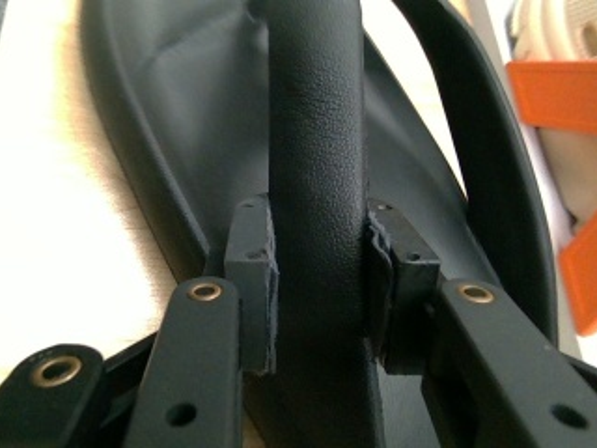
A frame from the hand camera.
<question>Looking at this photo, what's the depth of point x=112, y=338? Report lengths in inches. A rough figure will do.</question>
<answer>5 inches.</answer>
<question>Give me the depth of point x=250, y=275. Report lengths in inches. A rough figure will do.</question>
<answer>3 inches.</answer>
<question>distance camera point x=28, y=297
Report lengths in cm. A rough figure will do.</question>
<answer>11 centimetres.</answer>
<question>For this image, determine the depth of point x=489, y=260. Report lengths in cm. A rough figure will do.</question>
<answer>20 centimetres.</answer>
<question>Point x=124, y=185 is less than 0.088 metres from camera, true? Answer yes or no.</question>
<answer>No.</answer>
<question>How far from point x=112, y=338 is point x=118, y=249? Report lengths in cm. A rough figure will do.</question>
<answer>3 centimetres.</answer>
